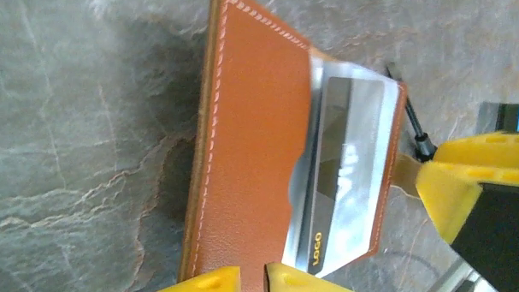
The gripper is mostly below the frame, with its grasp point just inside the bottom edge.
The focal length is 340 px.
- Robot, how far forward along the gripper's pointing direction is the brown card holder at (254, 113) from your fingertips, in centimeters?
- 3.2 centimeters
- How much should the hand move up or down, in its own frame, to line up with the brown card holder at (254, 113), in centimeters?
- 3.8 centimeters up
